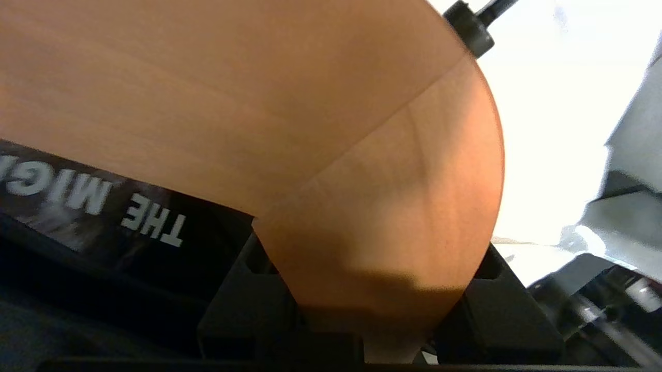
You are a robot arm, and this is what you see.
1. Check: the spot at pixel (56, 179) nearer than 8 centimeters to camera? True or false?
false
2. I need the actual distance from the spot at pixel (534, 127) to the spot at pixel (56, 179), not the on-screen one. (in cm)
~27.8 centimeters
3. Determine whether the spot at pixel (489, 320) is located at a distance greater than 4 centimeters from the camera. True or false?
true
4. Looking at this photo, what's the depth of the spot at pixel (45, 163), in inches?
~6.5 inches
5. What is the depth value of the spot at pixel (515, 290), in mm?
~77 millimeters
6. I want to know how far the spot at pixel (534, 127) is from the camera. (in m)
~0.222 meters
